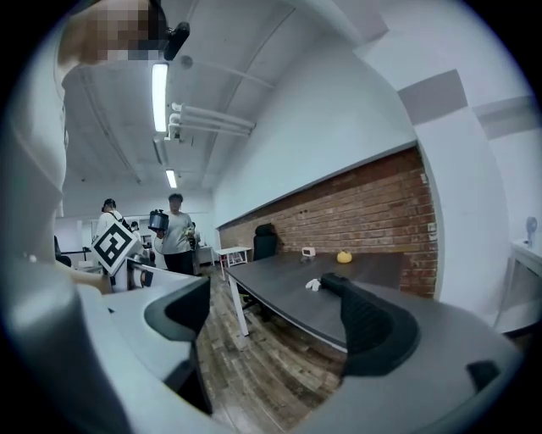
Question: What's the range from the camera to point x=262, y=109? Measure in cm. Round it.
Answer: The depth is 170 cm.

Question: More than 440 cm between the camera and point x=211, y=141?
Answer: no

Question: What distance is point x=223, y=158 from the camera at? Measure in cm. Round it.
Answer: I'd estimate 313 cm.

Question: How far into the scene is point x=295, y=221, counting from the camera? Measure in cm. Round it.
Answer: Its depth is about 146 cm.

